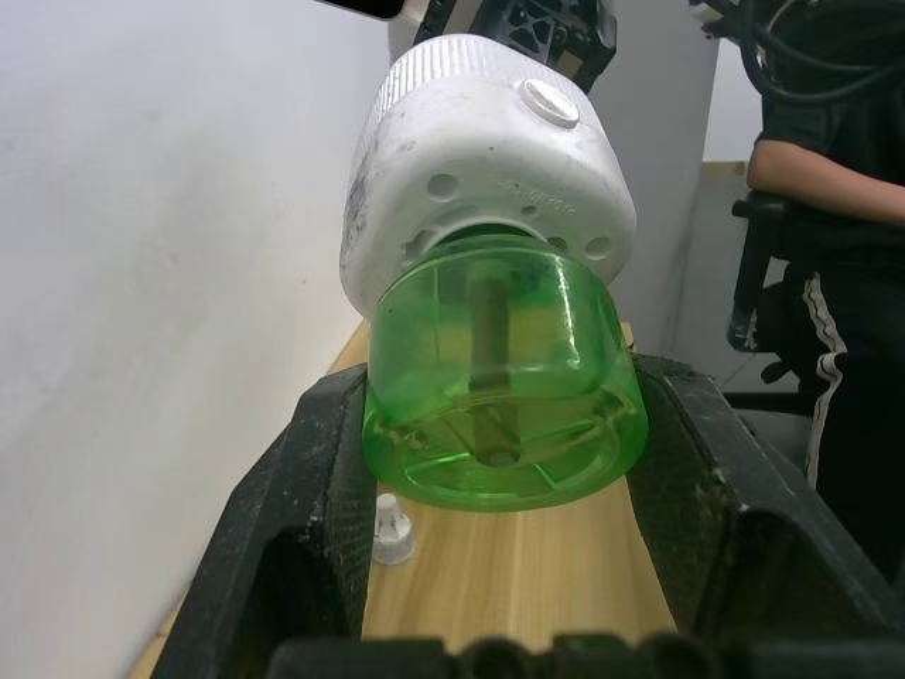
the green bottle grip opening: 39 mm
